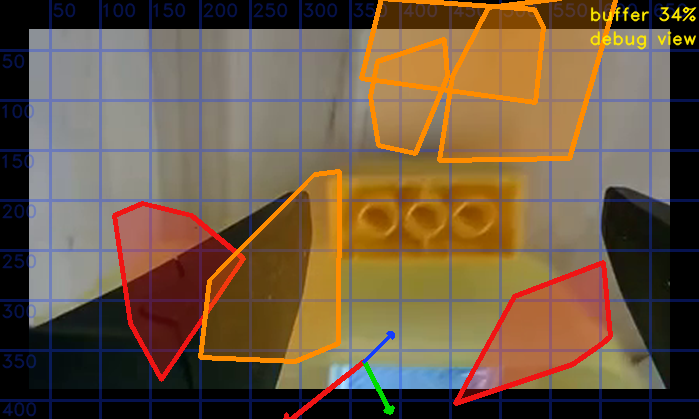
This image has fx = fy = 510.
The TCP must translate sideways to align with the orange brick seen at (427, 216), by 0.9 cm left.
